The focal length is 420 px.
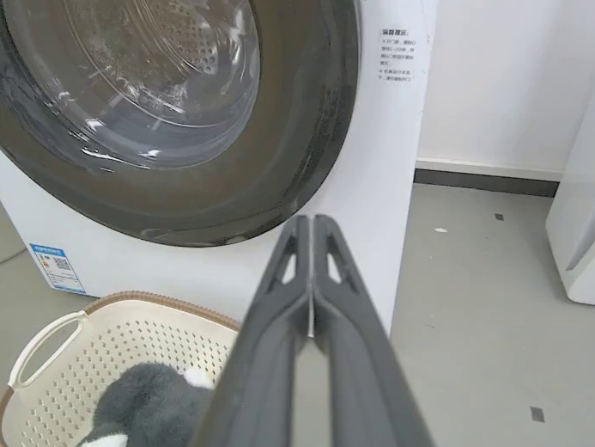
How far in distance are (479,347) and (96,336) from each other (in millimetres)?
579

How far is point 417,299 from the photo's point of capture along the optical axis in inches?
30.08

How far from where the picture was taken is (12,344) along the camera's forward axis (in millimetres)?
729

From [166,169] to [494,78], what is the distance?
2.250 ft

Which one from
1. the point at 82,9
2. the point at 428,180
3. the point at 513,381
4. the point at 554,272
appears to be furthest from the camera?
the point at 428,180

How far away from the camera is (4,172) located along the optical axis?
1.988 ft

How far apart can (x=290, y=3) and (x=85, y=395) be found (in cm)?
56.1

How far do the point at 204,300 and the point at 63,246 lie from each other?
24.5 cm

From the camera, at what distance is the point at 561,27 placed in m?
0.751

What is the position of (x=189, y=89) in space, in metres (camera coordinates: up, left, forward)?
(0.158, 0.128, 0.494)

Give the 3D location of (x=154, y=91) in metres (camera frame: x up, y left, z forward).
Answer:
(0.161, 0.175, 0.509)

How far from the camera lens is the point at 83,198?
1.788 feet

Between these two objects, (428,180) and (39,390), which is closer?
(39,390)

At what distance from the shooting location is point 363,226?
1.652 ft

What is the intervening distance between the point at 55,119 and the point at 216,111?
7.97 inches

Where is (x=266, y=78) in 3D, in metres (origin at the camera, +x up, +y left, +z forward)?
(0.136, 0.029, 0.390)

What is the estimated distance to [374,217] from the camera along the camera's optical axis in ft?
1.604

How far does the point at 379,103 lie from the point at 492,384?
47.3 cm

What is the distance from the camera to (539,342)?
683 millimetres

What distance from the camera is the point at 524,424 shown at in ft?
1.918

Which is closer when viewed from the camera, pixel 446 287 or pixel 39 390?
pixel 39 390

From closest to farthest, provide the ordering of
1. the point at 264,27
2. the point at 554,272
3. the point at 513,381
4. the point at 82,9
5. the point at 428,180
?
the point at 264,27 < the point at 82,9 < the point at 513,381 < the point at 554,272 < the point at 428,180

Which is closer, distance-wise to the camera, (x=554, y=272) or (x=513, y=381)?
(x=513, y=381)
